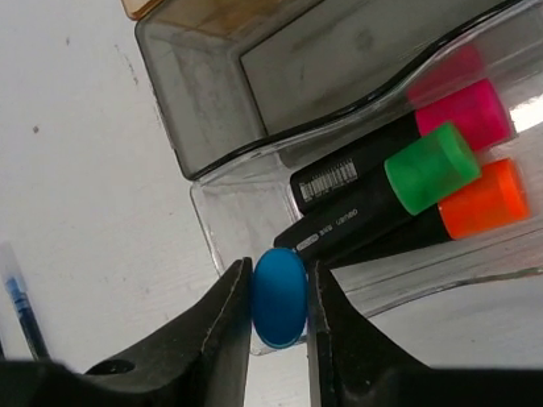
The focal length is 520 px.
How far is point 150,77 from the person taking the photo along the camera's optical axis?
0.240 meters

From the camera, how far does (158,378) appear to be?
0.212 ft

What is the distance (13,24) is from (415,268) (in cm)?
35.4

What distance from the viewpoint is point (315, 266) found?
5.31 inches

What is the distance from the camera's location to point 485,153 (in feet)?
0.719

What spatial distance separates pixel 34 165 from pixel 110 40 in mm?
122

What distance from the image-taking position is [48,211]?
0.401 meters

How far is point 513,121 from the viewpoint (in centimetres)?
21.3

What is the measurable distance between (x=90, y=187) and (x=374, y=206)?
23.0 centimetres

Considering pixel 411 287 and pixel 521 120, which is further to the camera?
pixel 411 287

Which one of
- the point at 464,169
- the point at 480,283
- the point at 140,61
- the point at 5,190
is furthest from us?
the point at 5,190

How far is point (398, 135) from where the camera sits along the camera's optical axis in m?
0.224

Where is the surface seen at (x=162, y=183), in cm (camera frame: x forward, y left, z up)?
(33.2, 6.8, 1.2)

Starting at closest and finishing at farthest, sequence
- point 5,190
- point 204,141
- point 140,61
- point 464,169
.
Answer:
1. point 464,169
2. point 204,141
3. point 140,61
4. point 5,190

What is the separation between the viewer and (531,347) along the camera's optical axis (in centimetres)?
21.6

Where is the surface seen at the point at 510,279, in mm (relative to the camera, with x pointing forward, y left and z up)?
(219, -105, -34)

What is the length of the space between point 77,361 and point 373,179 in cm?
29.2

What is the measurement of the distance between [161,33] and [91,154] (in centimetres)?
14.6

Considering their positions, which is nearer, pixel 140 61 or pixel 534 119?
pixel 534 119

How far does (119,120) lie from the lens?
0.350 metres

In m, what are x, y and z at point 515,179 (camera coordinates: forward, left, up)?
(0.200, -0.097, 0.010)

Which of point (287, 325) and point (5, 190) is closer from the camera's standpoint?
point (287, 325)

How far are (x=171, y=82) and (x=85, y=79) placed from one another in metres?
0.147
